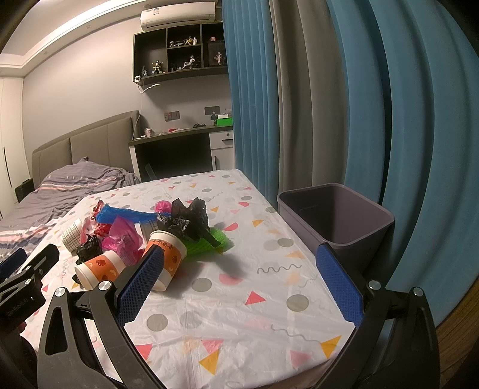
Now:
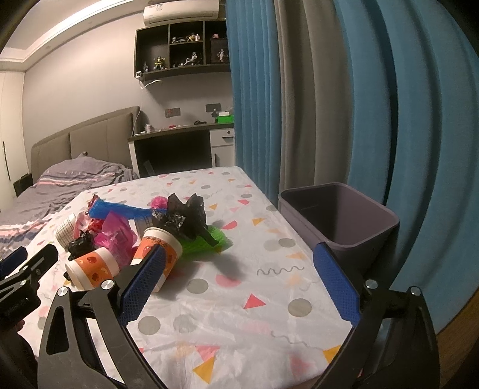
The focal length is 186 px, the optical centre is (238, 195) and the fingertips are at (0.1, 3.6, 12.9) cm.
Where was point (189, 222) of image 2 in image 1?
[192, 224]
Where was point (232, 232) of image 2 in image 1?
[233, 233]
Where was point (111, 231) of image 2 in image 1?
[118, 235]
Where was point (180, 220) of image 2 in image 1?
[184, 223]
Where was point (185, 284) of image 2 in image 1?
[189, 283]
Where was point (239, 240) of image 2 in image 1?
[240, 240]
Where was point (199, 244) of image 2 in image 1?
[202, 245]
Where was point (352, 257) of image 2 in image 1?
[350, 256]
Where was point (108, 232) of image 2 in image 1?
[115, 236]
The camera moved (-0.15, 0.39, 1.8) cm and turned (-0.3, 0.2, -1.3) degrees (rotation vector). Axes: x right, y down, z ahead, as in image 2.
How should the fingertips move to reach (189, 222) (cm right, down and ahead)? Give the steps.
Match in image 1: (192, 224)
Lens distortion: small
Without the rotation = (192, 224) rotated by (0.3, -0.2, 1.3) degrees = (191, 222)
Disparity in x = 191 - 189 = 2 px, too small to triangulate
Depth ≈ 26.4 cm
Right of the camera ≈ -7.3 cm
Down from the camera ≈ 4.0 cm
Offset = (right, down, depth) - fingertips = (-7.3, 4.0, 26.4) - (0.1, 3.6, 12.9) = (-7.4, 0.4, 13.5) cm
Between the fingers? no
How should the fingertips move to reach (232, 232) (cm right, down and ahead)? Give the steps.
Match in image 1: (233, 233)
Lens distortion: small
Without the rotation = (233, 233) rotated by (0.3, -0.2, 1.3) degrees = (232, 232)
Disparity in x = 232 - 232 = 0 px, too small to triangulate
Depth ≈ 36.8 cm
Right of the camera ≈ -1.3 cm
Down from the camera ≈ 7.5 cm
Offset = (right, down, depth) - fingertips = (-1.3, 7.5, 36.8) - (0.1, 3.6, 12.9) = (-1.4, 3.9, 23.9) cm
Between the fingers? no
